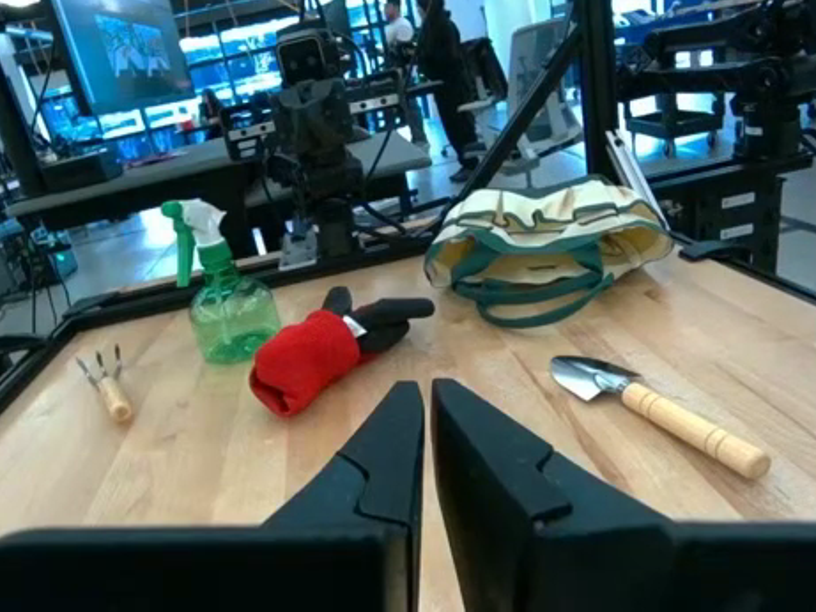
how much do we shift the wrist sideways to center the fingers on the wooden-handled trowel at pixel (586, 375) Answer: 14.8 centimeters to the right
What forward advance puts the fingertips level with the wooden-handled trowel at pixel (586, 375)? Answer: 27.2 centimeters
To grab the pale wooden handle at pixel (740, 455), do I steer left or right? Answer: right
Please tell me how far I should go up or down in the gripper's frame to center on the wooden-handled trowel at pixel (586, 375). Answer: 13.7 centimeters down
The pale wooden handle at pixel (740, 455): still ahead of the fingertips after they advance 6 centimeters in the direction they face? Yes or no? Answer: yes
